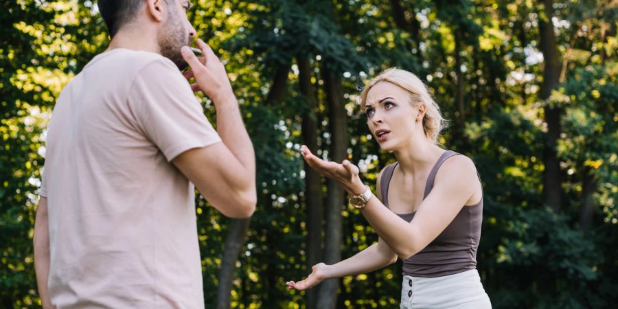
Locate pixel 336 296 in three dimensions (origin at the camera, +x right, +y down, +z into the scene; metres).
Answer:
(0.52, 2.70, 12.96)

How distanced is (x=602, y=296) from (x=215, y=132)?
13.8m

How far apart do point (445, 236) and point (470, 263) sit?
182 mm

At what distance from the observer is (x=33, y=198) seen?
1220cm

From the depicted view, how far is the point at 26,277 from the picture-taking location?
11.5 metres

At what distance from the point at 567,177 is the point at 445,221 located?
1372cm

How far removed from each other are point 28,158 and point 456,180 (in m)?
9.86

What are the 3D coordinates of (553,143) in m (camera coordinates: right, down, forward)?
(4.96, -0.22, 13.83)

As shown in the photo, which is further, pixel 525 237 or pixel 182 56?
pixel 525 237

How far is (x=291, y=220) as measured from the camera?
1747 centimetres

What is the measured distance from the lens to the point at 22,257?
1180 cm

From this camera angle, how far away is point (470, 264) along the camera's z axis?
3016mm

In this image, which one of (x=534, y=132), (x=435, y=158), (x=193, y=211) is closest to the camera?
(x=193, y=211)

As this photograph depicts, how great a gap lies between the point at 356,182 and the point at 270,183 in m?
9.00

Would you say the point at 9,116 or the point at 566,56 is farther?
the point at 566,56

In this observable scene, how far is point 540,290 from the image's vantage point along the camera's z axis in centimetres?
1367

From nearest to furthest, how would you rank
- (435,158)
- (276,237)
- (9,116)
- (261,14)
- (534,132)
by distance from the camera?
(435,158) → (9,116) → (261,14) → (534,132) → (276,237)

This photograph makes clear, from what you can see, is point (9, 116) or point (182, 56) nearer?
point (182, 56)

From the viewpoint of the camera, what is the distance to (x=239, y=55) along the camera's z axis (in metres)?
13.3

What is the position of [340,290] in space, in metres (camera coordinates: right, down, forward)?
(0.86, 3.73, 18.72)

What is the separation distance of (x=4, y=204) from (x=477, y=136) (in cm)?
888

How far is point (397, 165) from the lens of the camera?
3.39 metres

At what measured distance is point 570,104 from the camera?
13148 mm
